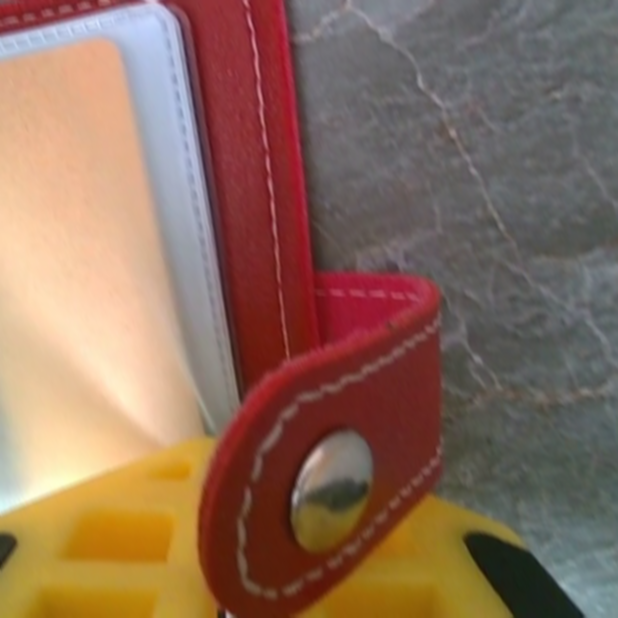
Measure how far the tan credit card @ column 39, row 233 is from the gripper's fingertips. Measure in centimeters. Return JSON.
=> {"answer_cm": 4.5}
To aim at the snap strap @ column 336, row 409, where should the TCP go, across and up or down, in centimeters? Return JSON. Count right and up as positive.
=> {"right_cm": 0.8, "up_cm": 3.6}
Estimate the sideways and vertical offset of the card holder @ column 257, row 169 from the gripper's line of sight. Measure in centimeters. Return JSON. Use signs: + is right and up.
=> {"right_cm": 0.2, "up_cm": 4.4}
